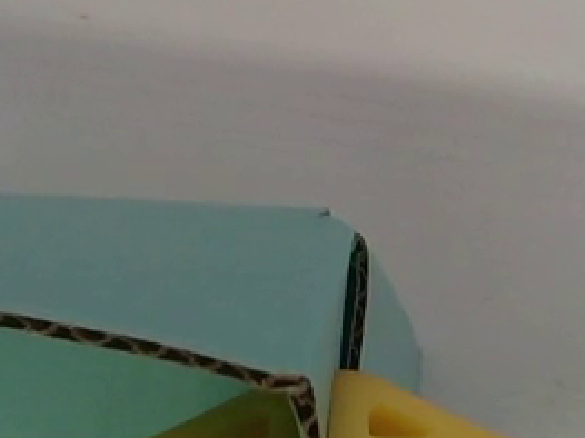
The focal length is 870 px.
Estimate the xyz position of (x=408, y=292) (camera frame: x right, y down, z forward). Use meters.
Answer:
(0.026, 0.016, 0.201)

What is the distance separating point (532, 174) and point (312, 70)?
0.199 feet

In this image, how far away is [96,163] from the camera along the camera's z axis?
0.734 feet

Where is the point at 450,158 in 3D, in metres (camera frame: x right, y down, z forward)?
(0.038, -0.015, 0.207)

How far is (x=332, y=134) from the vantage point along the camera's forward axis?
214 millimetres

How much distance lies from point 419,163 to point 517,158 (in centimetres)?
2.3

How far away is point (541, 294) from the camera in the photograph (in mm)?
195

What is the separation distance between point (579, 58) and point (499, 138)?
29 mm

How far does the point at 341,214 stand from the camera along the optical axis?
20.8 cm

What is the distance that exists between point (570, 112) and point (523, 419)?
71 mm

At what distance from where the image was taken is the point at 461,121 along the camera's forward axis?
0.687 feet

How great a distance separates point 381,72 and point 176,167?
57 mm

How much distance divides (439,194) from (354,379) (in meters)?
0.117

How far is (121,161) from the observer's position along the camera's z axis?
22.3 centimetres

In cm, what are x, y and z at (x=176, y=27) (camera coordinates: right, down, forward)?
(-3.1, -5.2, 23.1)

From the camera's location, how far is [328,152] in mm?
213

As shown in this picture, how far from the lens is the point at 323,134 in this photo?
8.46 inches

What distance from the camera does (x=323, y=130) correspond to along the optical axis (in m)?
0.215
